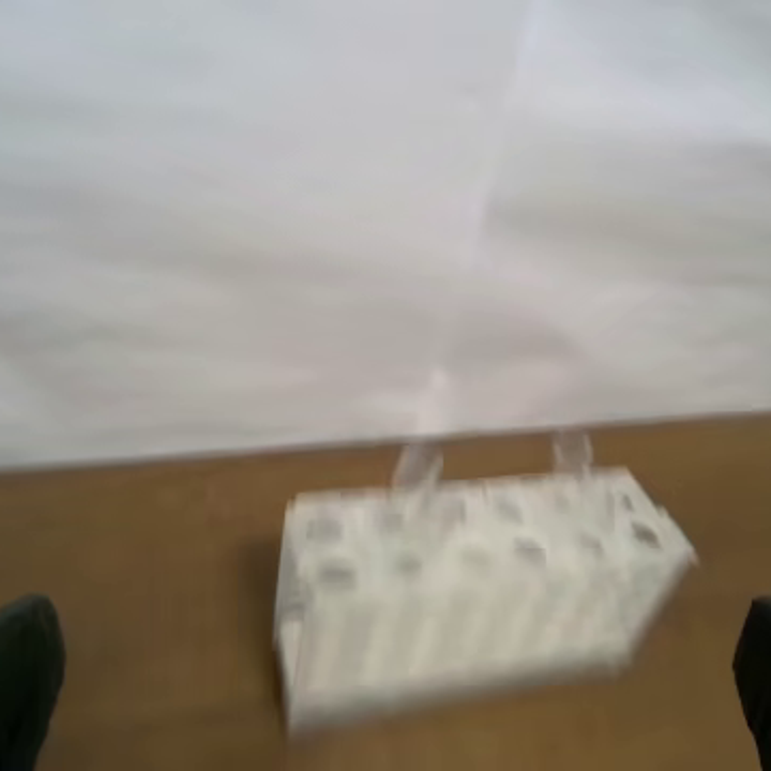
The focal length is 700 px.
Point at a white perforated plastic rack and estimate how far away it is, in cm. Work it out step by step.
Pixel: (467, 587)
Edges: (277, 606), (676, 530)
Size in pixels = sqrt((676 - 277)**2 + (606 - 530)**2) = 406 px
Actual size ~ 19.2 cm
Distance = focal length * actual size / size in pixels = 700 * 19.2 / 406 = 33.1 cm
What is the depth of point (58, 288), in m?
0.363
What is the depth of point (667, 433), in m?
0.555
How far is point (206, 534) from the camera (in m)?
0.401
